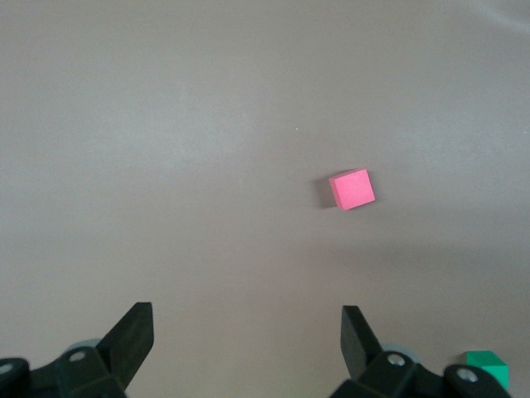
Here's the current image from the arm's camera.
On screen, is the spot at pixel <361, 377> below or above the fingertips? below
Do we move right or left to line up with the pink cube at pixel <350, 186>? right
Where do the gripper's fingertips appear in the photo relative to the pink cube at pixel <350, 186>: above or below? below
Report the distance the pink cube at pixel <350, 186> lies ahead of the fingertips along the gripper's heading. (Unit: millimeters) around 417 millimeters
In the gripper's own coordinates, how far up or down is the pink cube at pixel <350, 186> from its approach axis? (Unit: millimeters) 55 millimeters up
